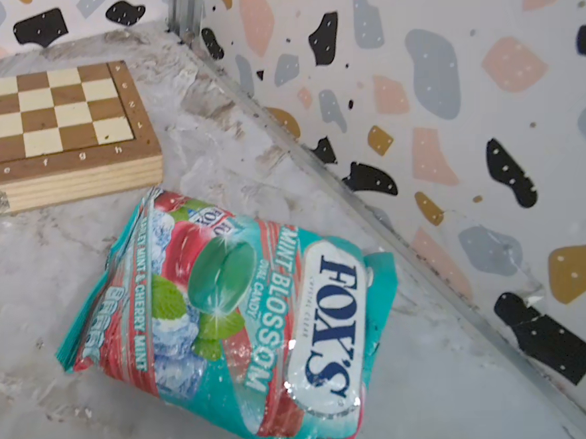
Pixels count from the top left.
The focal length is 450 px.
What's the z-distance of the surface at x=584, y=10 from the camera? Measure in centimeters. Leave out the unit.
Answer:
28.3
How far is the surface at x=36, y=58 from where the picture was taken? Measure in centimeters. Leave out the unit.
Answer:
38.3
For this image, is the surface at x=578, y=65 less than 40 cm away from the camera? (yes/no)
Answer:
yes
